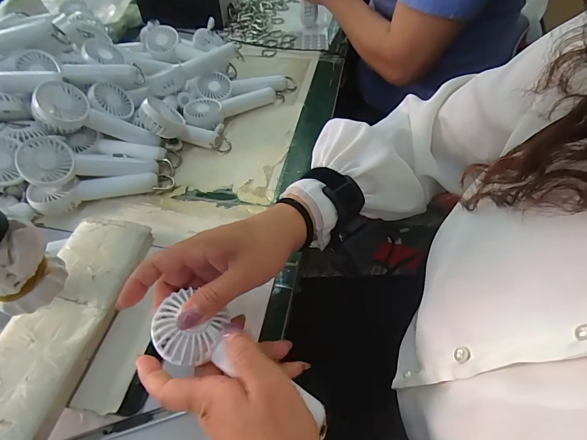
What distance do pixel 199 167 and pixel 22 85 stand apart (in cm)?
24.2

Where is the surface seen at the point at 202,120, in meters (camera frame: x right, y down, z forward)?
(-0.133, -0.146, 0.497)

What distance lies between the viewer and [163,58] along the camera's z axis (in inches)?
22.68

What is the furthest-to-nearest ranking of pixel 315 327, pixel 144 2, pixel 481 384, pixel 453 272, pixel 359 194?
pixel 144 2 > pixel 315 327 > pixel 359 194 > pixel 453 272 > pixel 481 384

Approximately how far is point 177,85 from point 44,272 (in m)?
0.370

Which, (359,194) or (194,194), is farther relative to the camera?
(194,194)

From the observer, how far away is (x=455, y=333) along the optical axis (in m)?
0.224

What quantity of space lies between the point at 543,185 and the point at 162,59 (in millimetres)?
588

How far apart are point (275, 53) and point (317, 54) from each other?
0.084m

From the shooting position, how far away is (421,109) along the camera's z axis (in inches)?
13.24

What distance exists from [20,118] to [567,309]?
1.951 feet

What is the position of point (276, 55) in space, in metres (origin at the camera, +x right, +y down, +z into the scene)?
(-0.034, -0.321, 0.662)

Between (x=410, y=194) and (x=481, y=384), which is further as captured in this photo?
(x=410, y=194)

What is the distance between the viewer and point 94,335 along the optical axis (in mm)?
288

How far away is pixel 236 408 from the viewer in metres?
0.208

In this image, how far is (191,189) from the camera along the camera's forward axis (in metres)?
0.448

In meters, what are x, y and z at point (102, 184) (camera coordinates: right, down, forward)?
(-0.243, -0.045, 0.432)

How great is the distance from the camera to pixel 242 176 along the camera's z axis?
45.8 centimetres

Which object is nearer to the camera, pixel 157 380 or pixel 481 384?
pixel 481 384

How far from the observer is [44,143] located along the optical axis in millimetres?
400

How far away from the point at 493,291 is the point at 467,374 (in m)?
0.053

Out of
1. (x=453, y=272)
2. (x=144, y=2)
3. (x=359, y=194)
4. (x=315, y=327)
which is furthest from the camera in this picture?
(x=144, y=2)

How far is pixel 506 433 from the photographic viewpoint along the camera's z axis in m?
0.170
